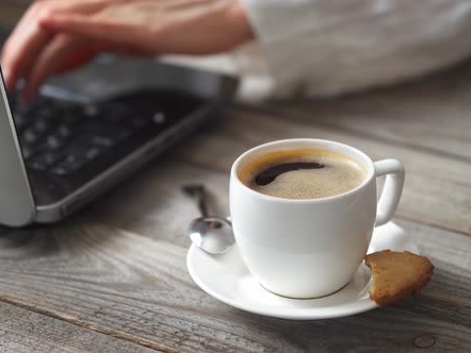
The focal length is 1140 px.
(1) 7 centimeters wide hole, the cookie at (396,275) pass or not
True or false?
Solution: true
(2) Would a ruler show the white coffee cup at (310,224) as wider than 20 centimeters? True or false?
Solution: false
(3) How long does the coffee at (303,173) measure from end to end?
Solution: 8 centimeters
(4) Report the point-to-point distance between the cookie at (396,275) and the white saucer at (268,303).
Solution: 8 centimeters
